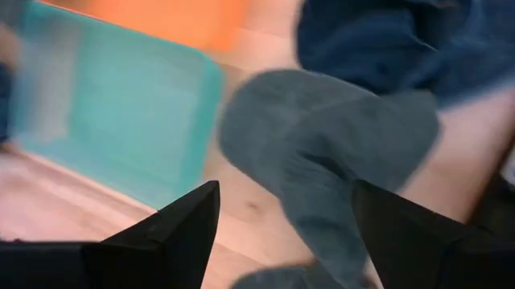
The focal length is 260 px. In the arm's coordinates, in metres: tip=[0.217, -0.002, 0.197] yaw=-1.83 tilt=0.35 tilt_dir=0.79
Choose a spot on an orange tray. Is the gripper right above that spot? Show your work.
Orange tray: at (197, 23)
Where the gripper would land: (321, 130)
Error right in the image ≈ -0.155 m
Error up in the image ≈ 0.129 m
Image right, in the arm's axes = (cos(yaw), sin(yaw)) = (cos(-1.83), sin(-1.83)) = (-0.256, -0.967)
Image up, in the arm's axes = (-sin(yaw), cos(yaw)) = (0.967, -0.256)
Move = error right × image right + error up × image up = -0.155 × (-0.256, -0.967) + 0.129 × (0.967, -0.256) = (0.164, 0.117) m
Goal = tip + move = (0.217, -0.002) + (0.164, 0.117) = (0.381, 0.115) m
Length of the move = √(0.164² + 0.117²) = 0.201 m
Lined up (within 0.02 m)? 0.201 ≥ 0.02, so no
